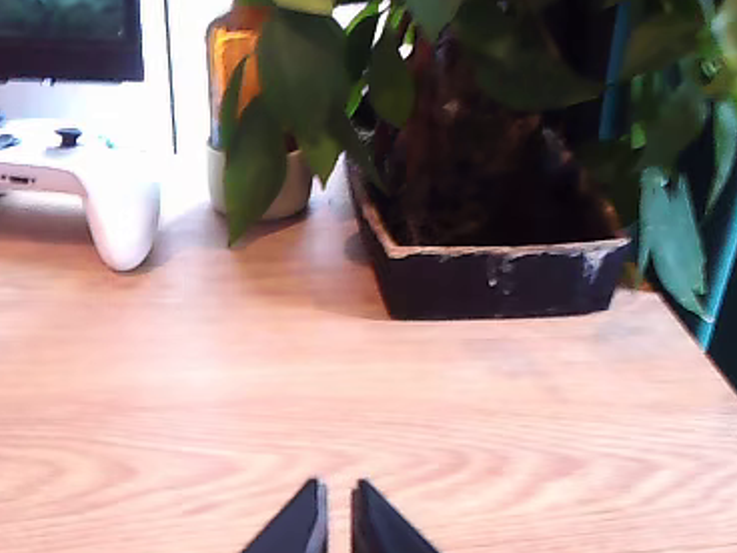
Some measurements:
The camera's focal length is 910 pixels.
Q: Compare the depth of the surface at (135, 409) and the surface at (379, 213). Which is farther?
A: surface at (379, 213)
Q: Compare the depth of the surface at (667, 277) and the surface at (493, 3). Which is farther?
A: surface at (667, 277)
Q: Compare the depth of the surface at (351, 437) and the surface at (307, 191). Which is farther?
A: surface at (307, 191)
Q: Distance of the surface at (341, 33) from the lens (mm)? Number only.
A: 417
Q: Find the real distance, not the image one, between the surface at (307, 191) and the surface at (351, 437). [mm] Number only.
A: 213
Q: how far apart the surface at (667, 277) and the surface at (135, 409)
[mm] Number only.
A: 277
